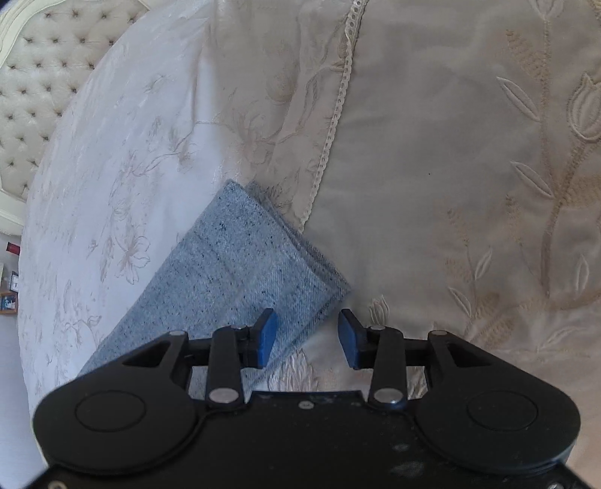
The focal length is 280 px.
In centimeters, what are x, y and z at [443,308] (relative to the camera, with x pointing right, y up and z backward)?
(5.4, -2.4, -10.1)

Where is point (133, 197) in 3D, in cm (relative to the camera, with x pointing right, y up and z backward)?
(-18.7, 5.6, -25.7)

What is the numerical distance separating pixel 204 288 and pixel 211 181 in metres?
0.083

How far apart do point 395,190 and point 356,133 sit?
3.4 centimetres

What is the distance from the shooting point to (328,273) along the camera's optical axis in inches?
5.05

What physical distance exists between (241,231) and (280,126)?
2.69 inches

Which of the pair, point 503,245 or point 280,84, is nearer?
point 503,245

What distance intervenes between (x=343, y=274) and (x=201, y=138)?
0.598 ft

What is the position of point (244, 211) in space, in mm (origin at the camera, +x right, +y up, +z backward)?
(-38, 23, -167)

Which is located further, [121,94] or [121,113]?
[121,94]

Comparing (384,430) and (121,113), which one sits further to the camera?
(121,113)

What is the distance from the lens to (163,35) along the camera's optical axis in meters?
0.498

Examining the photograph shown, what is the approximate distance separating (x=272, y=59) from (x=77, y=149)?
868 mm

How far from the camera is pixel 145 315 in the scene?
0.193m

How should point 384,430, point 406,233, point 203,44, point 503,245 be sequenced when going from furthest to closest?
point 203,44, point 406,233, point 503,245, point 384,430

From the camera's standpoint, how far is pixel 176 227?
0.673 feet

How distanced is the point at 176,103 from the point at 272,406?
32.1 centimetres

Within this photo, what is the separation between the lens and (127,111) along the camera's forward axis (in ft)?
1.262

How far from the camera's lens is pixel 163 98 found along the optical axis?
290 millimetres

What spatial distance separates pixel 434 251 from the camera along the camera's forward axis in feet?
0.341

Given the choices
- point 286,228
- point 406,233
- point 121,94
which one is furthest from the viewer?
point 121,94

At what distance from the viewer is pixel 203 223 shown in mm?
186

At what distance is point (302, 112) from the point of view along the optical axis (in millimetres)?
144
